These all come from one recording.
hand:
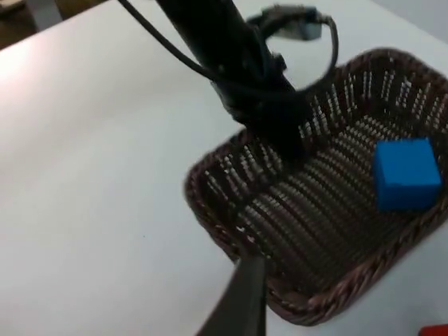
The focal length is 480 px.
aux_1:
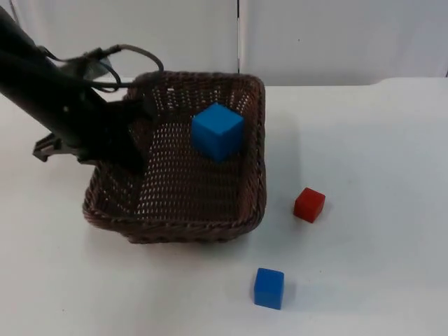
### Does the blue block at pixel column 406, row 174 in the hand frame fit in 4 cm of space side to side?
no

